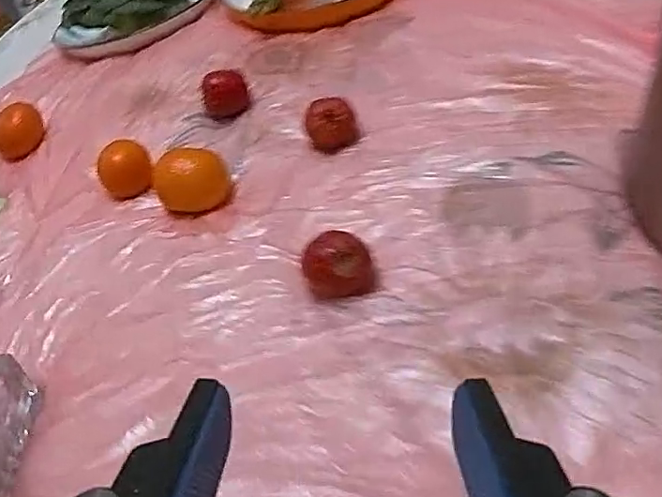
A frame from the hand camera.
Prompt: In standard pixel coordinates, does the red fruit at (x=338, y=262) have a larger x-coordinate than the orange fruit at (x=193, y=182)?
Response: yes

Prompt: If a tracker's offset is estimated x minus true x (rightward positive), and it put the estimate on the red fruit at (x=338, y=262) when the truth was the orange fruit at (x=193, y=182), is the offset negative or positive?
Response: positive

